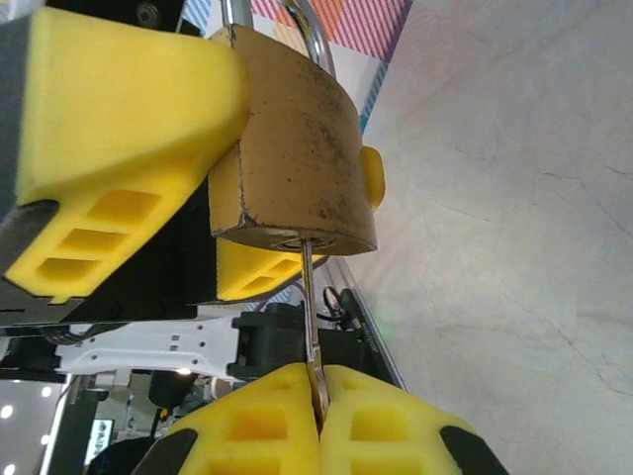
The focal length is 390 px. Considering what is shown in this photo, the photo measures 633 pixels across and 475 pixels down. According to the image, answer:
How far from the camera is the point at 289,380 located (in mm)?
82

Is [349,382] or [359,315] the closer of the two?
[349,382]

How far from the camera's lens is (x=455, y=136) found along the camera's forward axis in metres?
0.373

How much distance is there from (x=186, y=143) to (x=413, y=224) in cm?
37.4

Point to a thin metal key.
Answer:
(309, 308)

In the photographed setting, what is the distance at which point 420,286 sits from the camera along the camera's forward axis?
382 millimetres

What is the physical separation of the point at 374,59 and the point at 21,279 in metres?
0.613

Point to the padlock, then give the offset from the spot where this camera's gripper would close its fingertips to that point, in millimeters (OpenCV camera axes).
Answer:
(298, 148), offset (-4, -52, -19)

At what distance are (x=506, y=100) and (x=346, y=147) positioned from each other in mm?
290

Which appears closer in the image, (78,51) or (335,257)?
(78,51)

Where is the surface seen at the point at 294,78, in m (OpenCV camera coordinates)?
(-0.003, -0.032, 0.076)

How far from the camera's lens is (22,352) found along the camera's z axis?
394 mm

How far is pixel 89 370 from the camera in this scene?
0.398 meters

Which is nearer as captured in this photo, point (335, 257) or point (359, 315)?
point (359, 315)

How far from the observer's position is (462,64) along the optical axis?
38.2 centimetres

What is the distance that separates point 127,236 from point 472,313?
0.292m

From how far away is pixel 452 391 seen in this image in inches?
12.42

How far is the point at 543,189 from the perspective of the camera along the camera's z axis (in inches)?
10.58

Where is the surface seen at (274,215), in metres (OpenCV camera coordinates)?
(-0.007, -0.004, 0.068)
